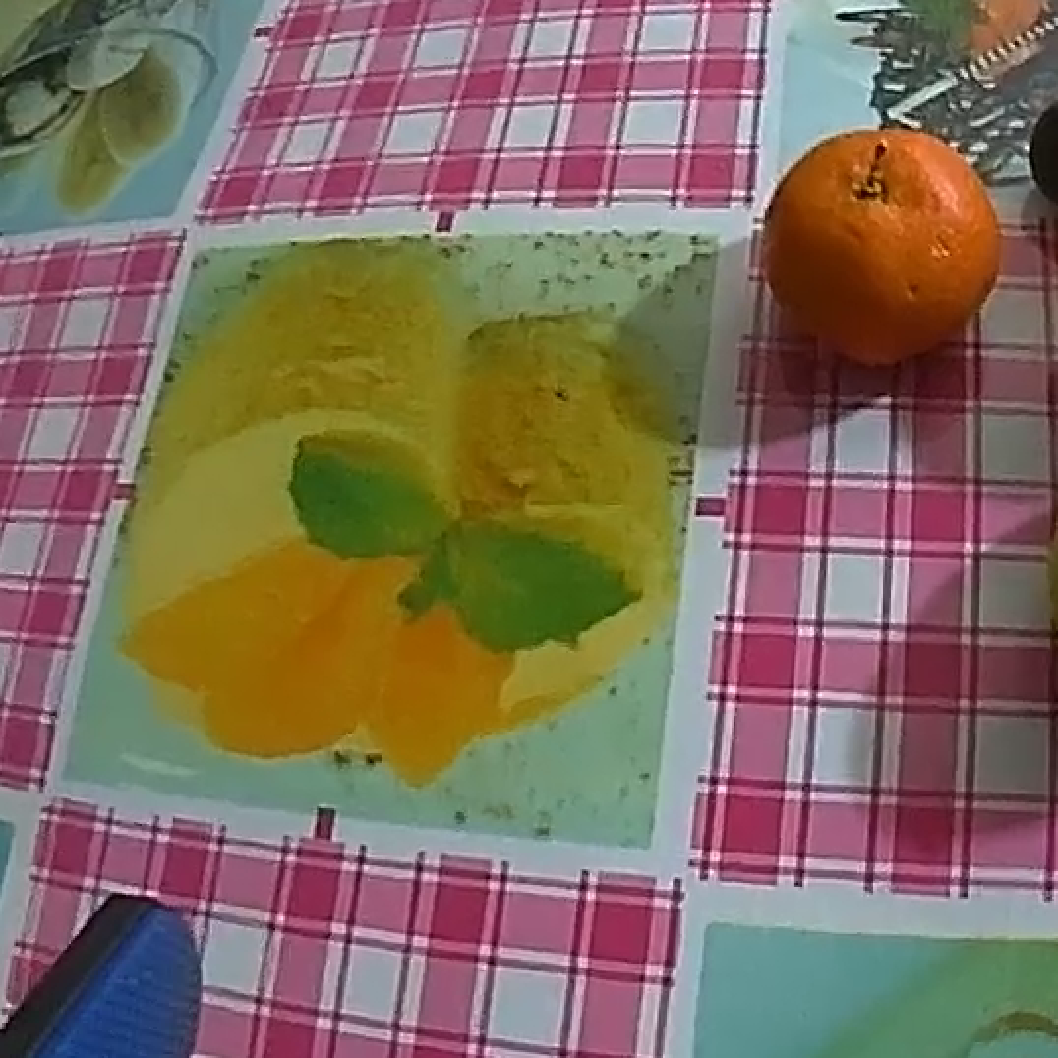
Is the measured width of the orange seen at x=881, y=227 below 2 cm?
A: No B: Yes
Answer: A
To sit in the horizontal centre of the image, should the orange seen at x=881, y=227 move right or left?
A: right B: left
Answer: B
